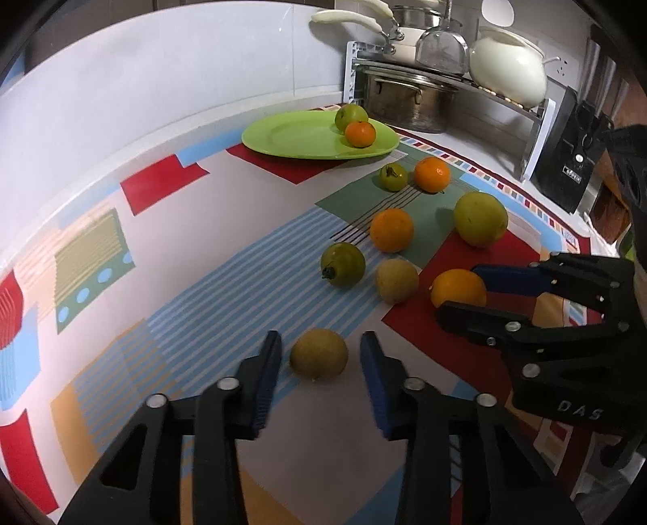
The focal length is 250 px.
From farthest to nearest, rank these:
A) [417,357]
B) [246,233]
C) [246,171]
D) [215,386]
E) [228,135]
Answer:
[228,135]
[246,171]
[246,233]
[417,357]
[215,386]

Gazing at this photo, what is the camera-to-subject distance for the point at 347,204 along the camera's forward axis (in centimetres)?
22.0

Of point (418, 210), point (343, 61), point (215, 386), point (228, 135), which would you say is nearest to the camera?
point (215, 386)

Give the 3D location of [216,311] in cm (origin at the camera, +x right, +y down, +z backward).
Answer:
(-6.6, 2.4, -14.7)

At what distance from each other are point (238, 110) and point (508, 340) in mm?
429

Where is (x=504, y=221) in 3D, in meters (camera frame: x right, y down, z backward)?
(0.151, -0.043, -0.161)

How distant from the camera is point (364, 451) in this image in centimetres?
9.7

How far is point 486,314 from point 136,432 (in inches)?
5.86

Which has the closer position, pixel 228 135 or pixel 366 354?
pixel 366 354

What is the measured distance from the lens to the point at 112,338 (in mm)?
126

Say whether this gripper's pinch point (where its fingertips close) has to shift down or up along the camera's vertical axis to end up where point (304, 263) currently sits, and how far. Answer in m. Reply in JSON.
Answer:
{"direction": "up", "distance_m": 0.042}

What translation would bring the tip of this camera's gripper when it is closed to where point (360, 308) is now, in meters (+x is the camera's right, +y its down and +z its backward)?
(0.025, -0.014, -0.020)

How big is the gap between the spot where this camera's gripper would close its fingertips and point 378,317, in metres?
0.040

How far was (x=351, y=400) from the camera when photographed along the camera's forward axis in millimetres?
115

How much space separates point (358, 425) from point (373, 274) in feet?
0.325

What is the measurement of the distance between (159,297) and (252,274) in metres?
0.073

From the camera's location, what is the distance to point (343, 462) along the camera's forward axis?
0.093 metres

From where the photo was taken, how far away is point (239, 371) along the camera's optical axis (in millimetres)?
86

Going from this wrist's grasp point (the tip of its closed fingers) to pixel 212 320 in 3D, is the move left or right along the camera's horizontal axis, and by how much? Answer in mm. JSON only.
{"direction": "left", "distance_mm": 67}

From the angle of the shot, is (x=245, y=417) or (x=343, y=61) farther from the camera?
(x=343, y=61)

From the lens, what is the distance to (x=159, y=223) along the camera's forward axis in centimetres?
20.4

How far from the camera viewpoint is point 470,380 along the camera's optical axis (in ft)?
0.386

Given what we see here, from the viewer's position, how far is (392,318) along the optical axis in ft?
0.480

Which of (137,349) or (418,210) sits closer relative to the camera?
(137,349)

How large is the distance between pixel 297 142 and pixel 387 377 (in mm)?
319

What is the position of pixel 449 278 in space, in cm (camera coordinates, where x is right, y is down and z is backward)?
(7.7, 0.3, -13.5)

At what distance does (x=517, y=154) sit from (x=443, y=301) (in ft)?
1.891
